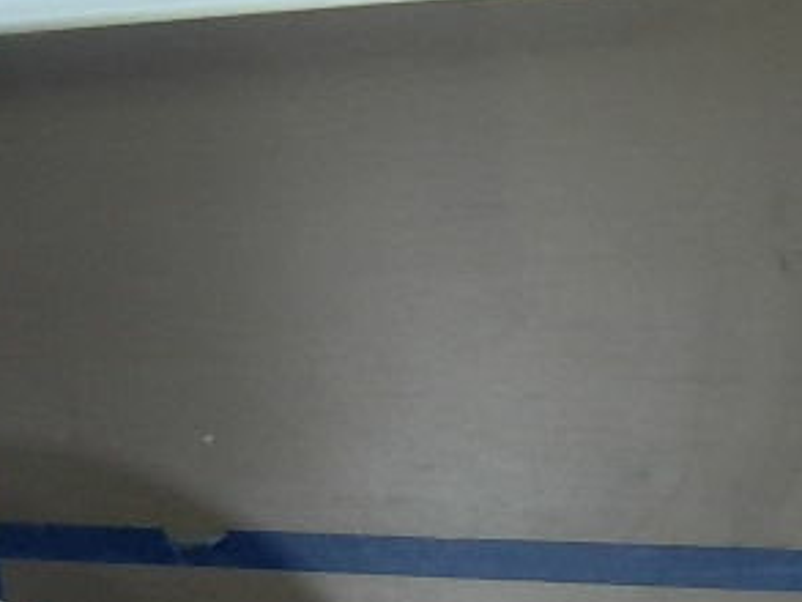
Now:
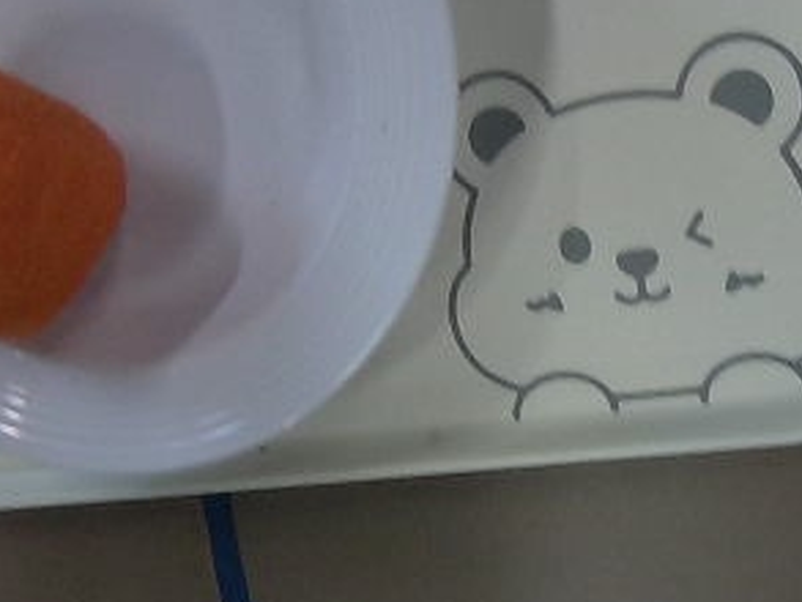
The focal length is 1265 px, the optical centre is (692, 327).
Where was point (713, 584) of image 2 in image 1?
[537, 215]
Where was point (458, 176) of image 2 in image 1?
out of view
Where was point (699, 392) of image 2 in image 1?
out of view
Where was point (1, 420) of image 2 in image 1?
out of view
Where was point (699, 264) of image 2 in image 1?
out of view
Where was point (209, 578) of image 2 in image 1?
out of view
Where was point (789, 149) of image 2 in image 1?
out of view
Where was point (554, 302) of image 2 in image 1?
out of view
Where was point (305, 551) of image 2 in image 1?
[4, 155]
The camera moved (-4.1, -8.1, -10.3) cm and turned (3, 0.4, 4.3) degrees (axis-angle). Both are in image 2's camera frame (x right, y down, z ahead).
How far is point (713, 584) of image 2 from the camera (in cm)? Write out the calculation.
In image 1: (537, 215)
Lens distortion: small
With the camera's turn undone = (537, 215) rotated by (-3, -0.4, -4.3) degrees = (523, 294)
Parallax in y = 294 - 584 = -290 px
Pixels from centre = 294 - 327 = -33 px
Depth = (focal length * move down - pixels from centre * move ahead) / parallax = (1265 * (-8.1) - (-33) * (-10.3)) / (-290) = (-10246.5 - 339.9) / (-290) = -10586.4 / (-290) = 36.5 cm
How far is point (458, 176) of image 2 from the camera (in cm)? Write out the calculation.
In image 1: out of view, so can't triangulate
Depth by eye: about 35.6 cm
